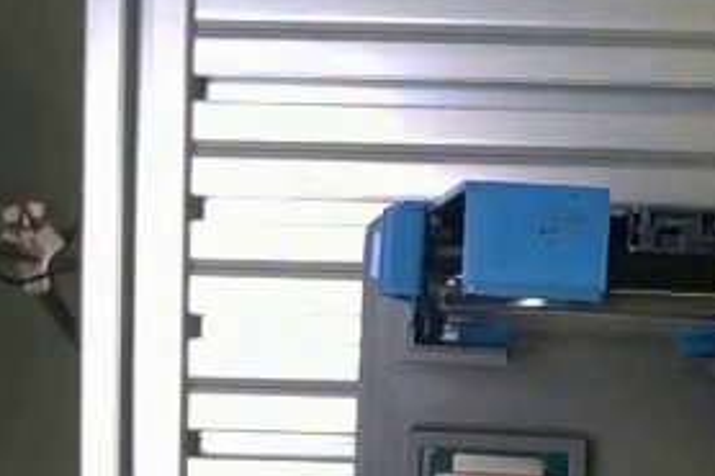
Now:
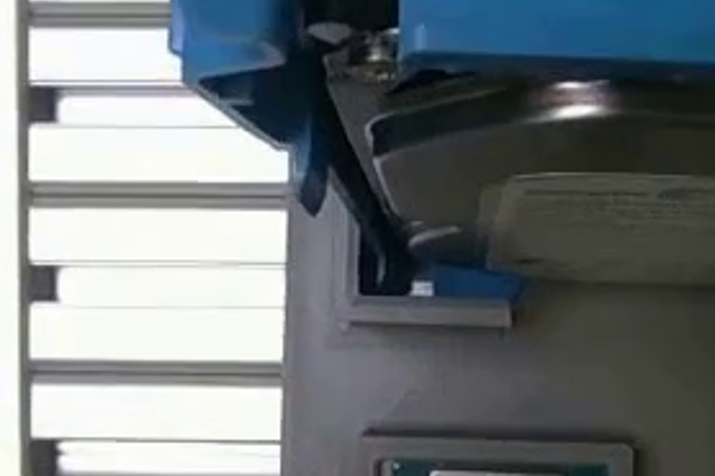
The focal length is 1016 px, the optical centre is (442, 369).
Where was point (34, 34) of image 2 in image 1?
[195, 161]
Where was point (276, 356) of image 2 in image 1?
[354, 377]
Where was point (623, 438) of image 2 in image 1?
[579, 435]
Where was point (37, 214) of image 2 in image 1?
[195, 281]
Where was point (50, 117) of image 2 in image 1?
[200, 214]
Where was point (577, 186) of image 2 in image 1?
[536, 314]
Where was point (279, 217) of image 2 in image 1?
[358, 285]
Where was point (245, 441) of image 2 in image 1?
[331, 433]
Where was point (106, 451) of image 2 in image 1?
[236, 438]
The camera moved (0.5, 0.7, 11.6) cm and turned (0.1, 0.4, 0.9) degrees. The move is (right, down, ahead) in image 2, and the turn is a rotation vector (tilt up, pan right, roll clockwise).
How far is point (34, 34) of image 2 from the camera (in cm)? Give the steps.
In image 1: (195, 161)
Lens distortion: small
Corrected for the turn = (195, 161) rotated by (-0.1, -0.4, -0.9) degrees = (184, 166)
Parallax in x = 184 - 34 = 150 px
Pixels from centre = 184 - 442 = -258 px
Depth = (focal length * move right - pixels from centre * move ahead) / parallax = (1016 * 0.5 - (-258) * 11.6) / 150 = (508 - (-2992.8)) / 150 = 3500.8 / 150 = 23.3 cm
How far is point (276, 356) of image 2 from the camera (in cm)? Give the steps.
In image 1: (354, 377)
Lens distortion: small
Corrected for the turn = (354, 377) rotated by (-0.1, -0.4, -0.9) degrees = (347, 380)
Parallax in x = 347 - 276 = 71 px
Pixels from centre = 347 - 442 = -95 px
Depth = (focal length * move right - pixels from centre * move ahead) / parallax = (1016 * 0.5 - (-95) * 11.6) / 71 = (508 - (-1102)) / 71 = 1610 / 71 = 22.7 cm
